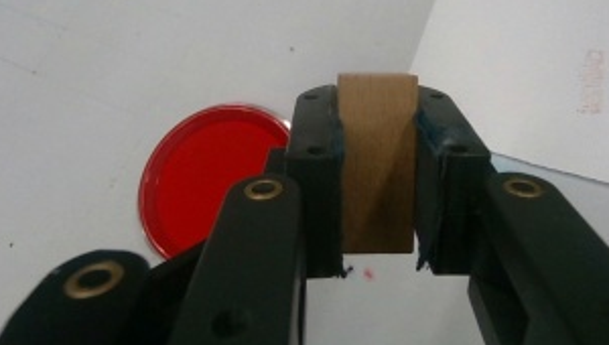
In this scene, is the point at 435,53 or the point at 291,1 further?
the point at 291,1

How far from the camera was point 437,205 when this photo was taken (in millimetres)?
80

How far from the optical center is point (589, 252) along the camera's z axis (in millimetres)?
59

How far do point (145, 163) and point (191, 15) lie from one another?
0.279 feet

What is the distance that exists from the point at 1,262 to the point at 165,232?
0.091m

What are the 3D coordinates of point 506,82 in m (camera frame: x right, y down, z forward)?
(0.093, -0.042, 0.193)

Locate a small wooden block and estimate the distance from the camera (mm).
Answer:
(376,161), 93 mm

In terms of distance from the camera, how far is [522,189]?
0.245 feet

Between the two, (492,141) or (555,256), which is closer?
(555,256)

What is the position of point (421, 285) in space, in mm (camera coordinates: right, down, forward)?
(48, 46, 179)

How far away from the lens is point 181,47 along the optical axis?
0.781ft

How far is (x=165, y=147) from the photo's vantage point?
0.205 m

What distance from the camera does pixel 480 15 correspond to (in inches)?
8.06

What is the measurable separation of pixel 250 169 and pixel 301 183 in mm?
121

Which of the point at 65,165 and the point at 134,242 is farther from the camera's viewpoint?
the point at 65,165

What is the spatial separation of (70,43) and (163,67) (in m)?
0.062

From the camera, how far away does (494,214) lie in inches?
2.78

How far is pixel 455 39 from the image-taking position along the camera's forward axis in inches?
8.03
